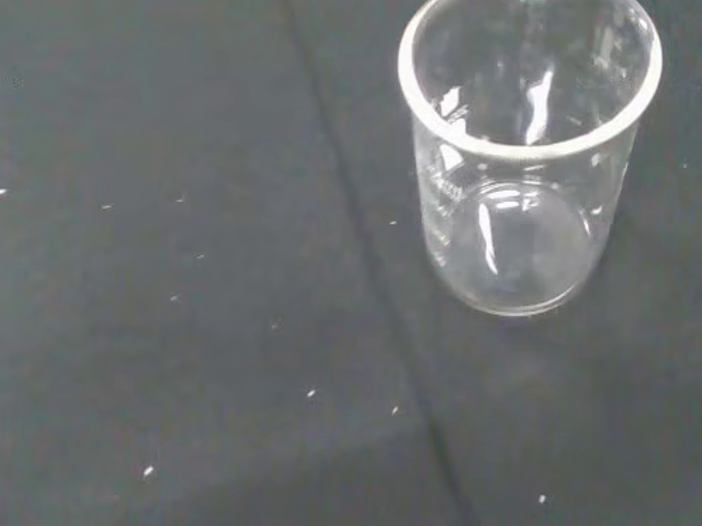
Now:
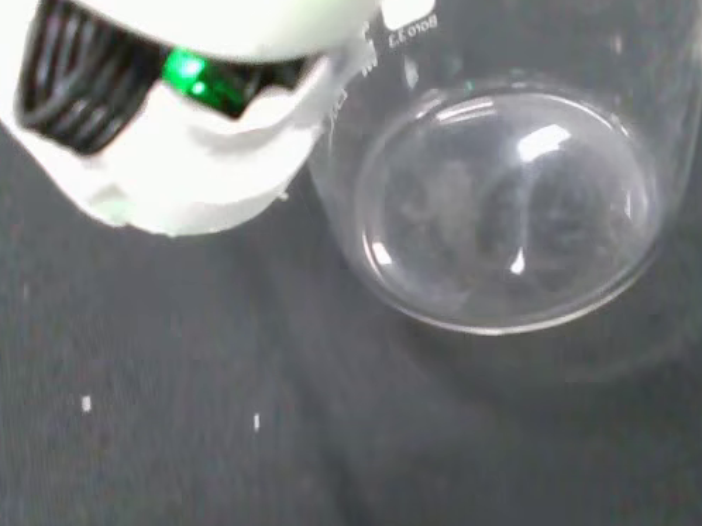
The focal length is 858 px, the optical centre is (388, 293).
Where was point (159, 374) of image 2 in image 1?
[342, 378]
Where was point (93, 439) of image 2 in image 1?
[311, 414]
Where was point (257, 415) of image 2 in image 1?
[393, 404]
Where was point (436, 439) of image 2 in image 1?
[486, 423]
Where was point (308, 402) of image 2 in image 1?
[419, 398]
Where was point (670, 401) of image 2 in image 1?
[620, 405]
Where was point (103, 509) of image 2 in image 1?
[319, 452]
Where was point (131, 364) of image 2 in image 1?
[327, 372]
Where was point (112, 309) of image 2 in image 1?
[315, 338]
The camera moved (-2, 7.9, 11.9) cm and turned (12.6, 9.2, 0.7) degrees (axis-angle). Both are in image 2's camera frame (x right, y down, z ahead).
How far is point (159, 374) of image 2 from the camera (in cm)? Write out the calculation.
Match in image 1: (342, 378)
Lens distortion: small
Without the rotation = (342, 378) rotated by (-12.6, -9.2, -0.7) degrees = (197, 582)
Shift in y = 582 - 374 = 208 px
Pixels from centre = 582 - 293 = 289 px
Depth = (focal length * move down - pixels from centre * move ahead) / shift = (858 * 7.9 - 289 * 11.9) / 208 = (6778.2 - 3439.1) / 208 = 3339.1 / 208 = 16.1 cm
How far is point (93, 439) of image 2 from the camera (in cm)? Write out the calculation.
Match in image 1: (311, 414)
Lens distortion: small
Without the rotation = (311, 414) rotated by (-12.6, -9.2, -0.7) degrees = (162, 625)
Shift in y = 625 - 439 = 186 px
Pixels from centre = 625 - 293 = 332 px
Depth = (focal length * move down - pixels from centre * move ahead) / shift = (858 * 7.9 - 332 * 11.9) / 186 = (6778.2 - 3950.8) / 186 = 2827.4 / 186 = 15.2 cm
